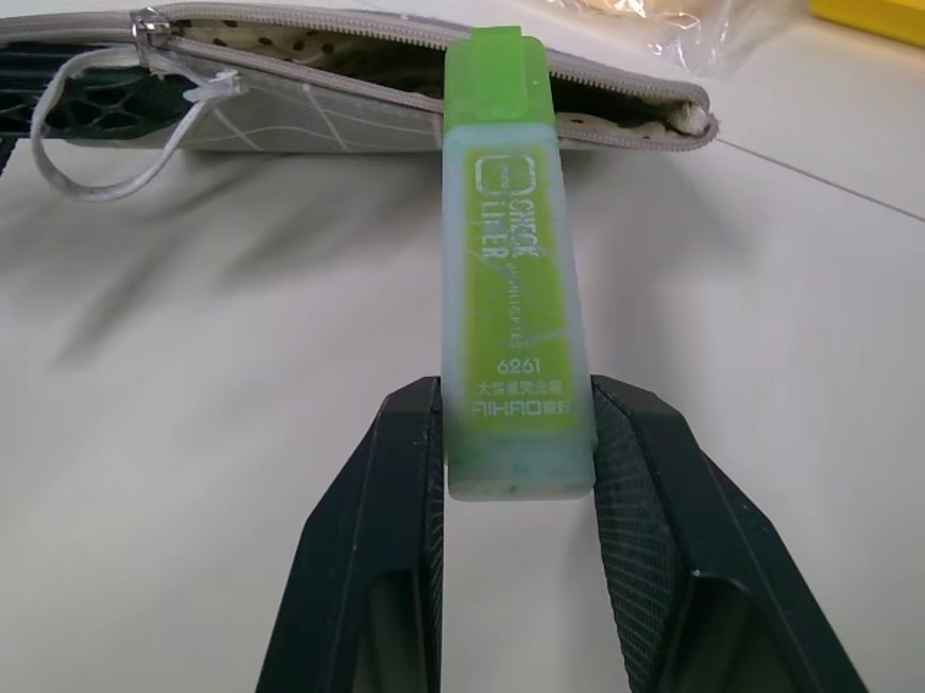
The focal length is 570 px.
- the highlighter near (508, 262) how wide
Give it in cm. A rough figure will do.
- 2 centimeters
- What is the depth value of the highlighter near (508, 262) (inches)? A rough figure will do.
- 4 inches
